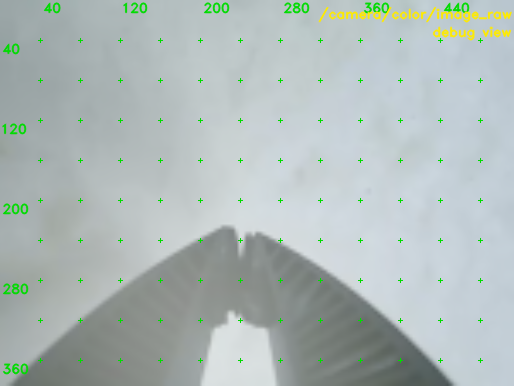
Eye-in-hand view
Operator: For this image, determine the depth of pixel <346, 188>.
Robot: 180 mm, roughly.
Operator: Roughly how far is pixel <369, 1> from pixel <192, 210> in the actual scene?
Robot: About 84 mm apart.
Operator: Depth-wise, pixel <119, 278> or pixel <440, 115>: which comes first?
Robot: Should be pixel <119, 278>.
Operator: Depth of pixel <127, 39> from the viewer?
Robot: I'd estimate 154 mm.
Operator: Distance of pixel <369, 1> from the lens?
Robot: Roughly 180 mm.
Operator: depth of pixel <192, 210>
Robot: Approximately 162 mm.
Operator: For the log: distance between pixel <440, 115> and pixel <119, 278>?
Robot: Roughly 112 mm.
